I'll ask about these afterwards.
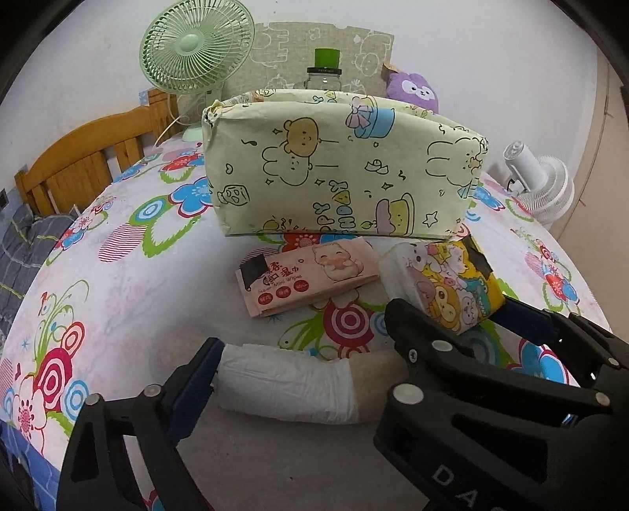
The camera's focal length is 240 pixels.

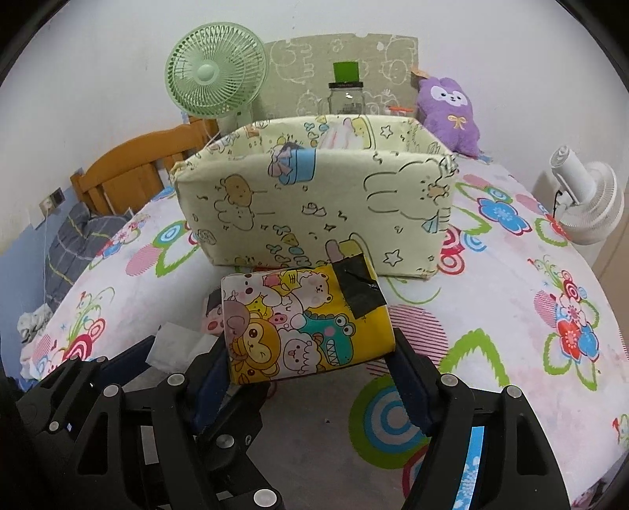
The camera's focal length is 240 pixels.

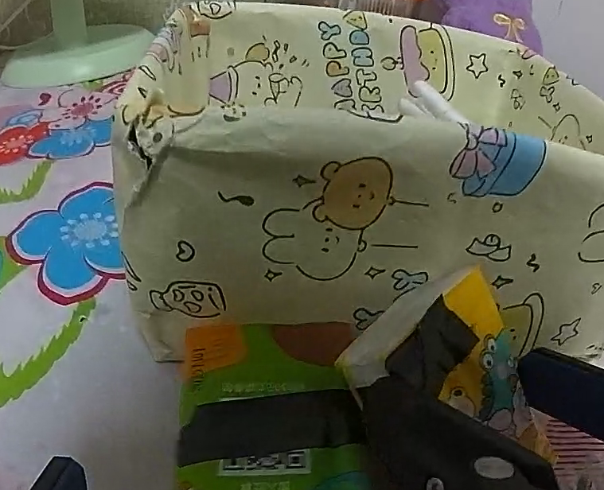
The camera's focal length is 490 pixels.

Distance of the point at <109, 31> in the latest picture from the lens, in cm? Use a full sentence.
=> By my estimate, the point at <109, 31> in the latest picture is 48.5 centimetres from the camera.
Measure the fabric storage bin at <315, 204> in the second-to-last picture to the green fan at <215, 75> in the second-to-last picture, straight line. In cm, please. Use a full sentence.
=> Measured point to point, the fabric storage bin at <315, 204> in the second-to-last picture and the green fan at <215, 75> in the second-to-last picture are 39.2 centimetres apart.
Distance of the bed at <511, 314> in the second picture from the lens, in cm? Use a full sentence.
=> Measured from the camera, the bed at <511, 314> in the second picture is 13.7 centimetres away.
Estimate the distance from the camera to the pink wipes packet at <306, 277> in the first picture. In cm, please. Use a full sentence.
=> The range from the camera to the pink wipes packet at <306, 277> in the first picture is 14.1 centimetres.
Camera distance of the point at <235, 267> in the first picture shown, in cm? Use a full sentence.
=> The camera is separated from the point at <235, 267> in the first picture shown by 15.7 centimetres.
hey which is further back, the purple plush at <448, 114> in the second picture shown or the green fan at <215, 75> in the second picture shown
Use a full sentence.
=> Between the green fan at <215, 75> in the second picture shown and the purple plush at <448, 114> in the second picture shown, the one that lies farther from the camera is the purple plush.
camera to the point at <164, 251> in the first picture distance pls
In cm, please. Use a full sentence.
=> Measured from the camera, the point at <164, 251> in the first picture is 16.6 centimetres away.
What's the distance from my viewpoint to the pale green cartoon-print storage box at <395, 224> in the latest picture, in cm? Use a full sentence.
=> The distance from the camera to the pale green cartoon-print storage box at <395, 224> in the latest picture is 13.6 centimetres.
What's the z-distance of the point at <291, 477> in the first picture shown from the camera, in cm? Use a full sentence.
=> In camera coordinates, the point at <291, 477> in the first picture shown has a depth of 7.6 centimetres.
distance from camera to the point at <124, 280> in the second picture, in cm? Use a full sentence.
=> The range from the camera to the point at <124, 280> in the second picture is 21.8 centimetres.
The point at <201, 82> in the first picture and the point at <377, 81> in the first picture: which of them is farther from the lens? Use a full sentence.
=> Out of the point at <201, 82> in the first picture and the point at <377, 81> in the first picture, the one further from the camera is the point at <377, 81> in the first picture.
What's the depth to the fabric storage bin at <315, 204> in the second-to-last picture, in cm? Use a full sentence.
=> The estimated depth of the fabric storage bin at <315, 204> in the second-to-last picture from the camera is 14.4 centimetres.
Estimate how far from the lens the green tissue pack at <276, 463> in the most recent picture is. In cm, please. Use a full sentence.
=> From the lens, the green tissue pack at <276, 463> in the most recent picture is about 11.1 centimetres away.
